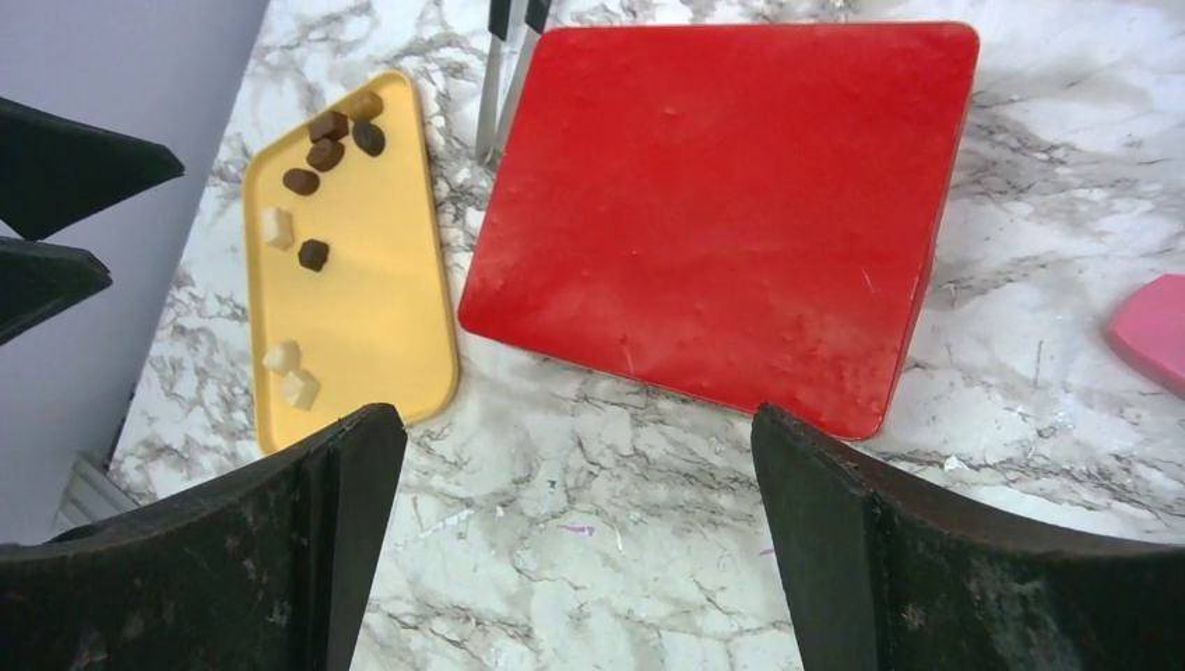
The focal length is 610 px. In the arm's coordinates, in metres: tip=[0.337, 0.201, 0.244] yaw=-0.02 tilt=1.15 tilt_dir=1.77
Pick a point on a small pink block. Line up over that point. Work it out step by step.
Small pink block: at (1146, 332)
Going straight down, the gripper lands at: (764, 452)
Gap right in the image ≈ 0.174 m
Gap up in the image ≈ 0.046 m
Image right, in the arm's axes = (cos(yaw), sin(yaw)) = (cos(-0.02), sin(-0.02)) = (1.000, -0.020)
Image up, in the arm's axes = (-sin(yaw), cos(yaw)) = (0.020, 1.000)
Move = gap right * image right + gap up * image up = 0.174 * (1.000, -0.020) + 0.046 * (0.020, 1.000) = (0.175, 0.043) m
New position = tip + move = (0.337, 0.201) + (0.175, 0.043) = (0.512, 0.244) m
Distance to move = sqrt(0.175^2 + 0.043^2) = 0.180 m
Lined up already (within 0.02 m)? 0.180 >= 0.02, so no
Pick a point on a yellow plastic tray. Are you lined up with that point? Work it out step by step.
Yellow plastic tray: at (364, 313)
Going straight down, the gripper lands at: (764, 452)
Gap right in the image ≈ -0.318 m
Gap up in the image ≈ 0.122 m
Image right, in the arm's axes = (cos(yaw), sin(yaw)) = (cos(-0.02), sin(-0.02)) = (1.000, -0.020)
Image up, in the arm's axes = (-sin(yaw), cos(yaw)) = (0.020, 1.000)
Move = gap right * image right + gap up * image up = -0.318 * (1.000, -0.020) + 0.122 * (0.020, 1.000) = (-0.316, 0.128) m
New position = tip + move = (0.337, 0.201) + (-0.316, 0.128) = (0.021, 0.329) m
Distance to move = sqrt((-0.316)^2 + 0.128^2) = 0.341 m
Lined up (within 0.02 m)? 0.341 >= 0.02, so no
